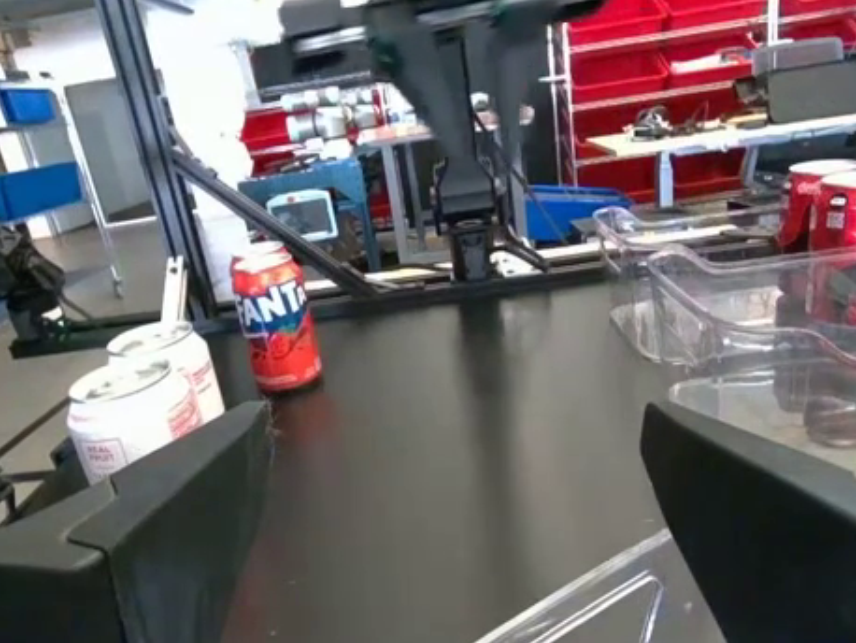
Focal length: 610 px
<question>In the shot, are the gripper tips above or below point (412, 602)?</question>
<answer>The gripper tips appear above point (412, 602) in the shot.</answer>
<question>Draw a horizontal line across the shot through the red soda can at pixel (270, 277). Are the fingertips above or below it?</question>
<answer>In the shot, the fingertips are below the red soda can at pixel (270, 277).</answer>
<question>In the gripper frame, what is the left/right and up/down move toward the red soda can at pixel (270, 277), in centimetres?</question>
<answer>The gripper should go 13.0 cm to the left and 9.9 cm down.</answer>
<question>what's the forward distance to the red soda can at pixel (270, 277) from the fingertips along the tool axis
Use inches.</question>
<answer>Around 16.5 in forward.</answer>
